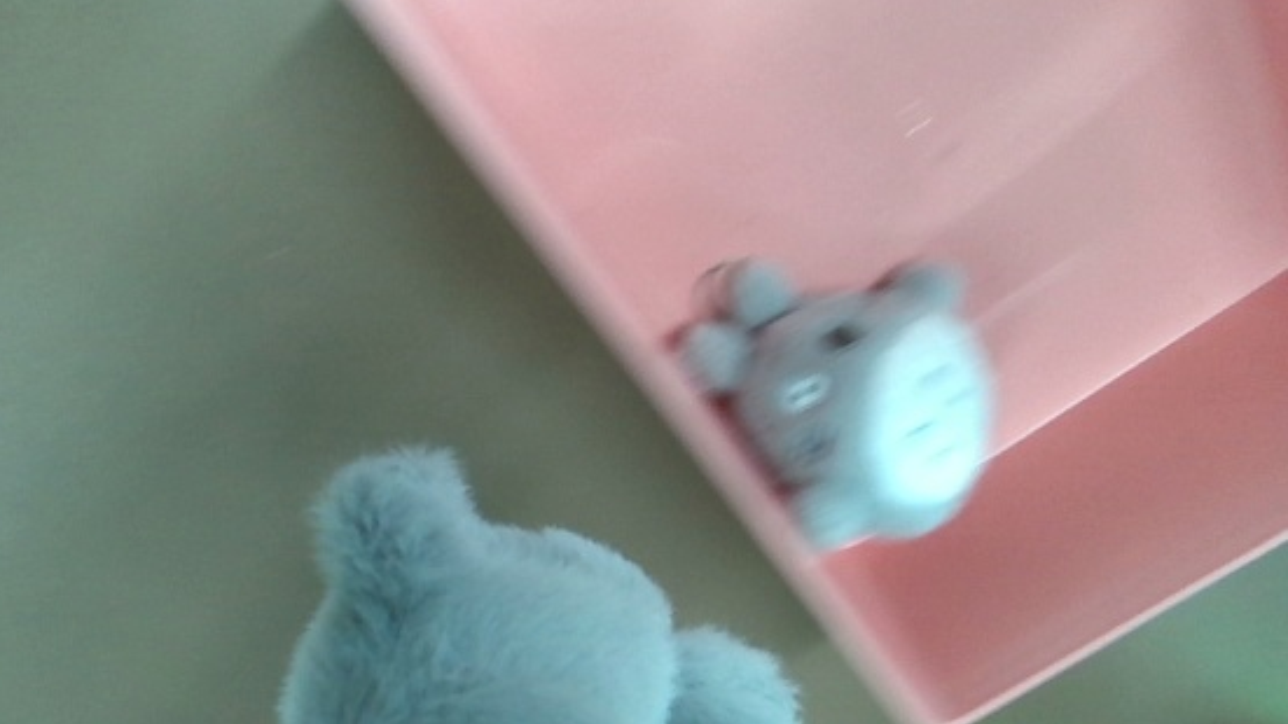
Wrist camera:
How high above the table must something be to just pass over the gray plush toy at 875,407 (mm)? It reaches 81 mm.
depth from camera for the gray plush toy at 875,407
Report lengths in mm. Around 289 mm.
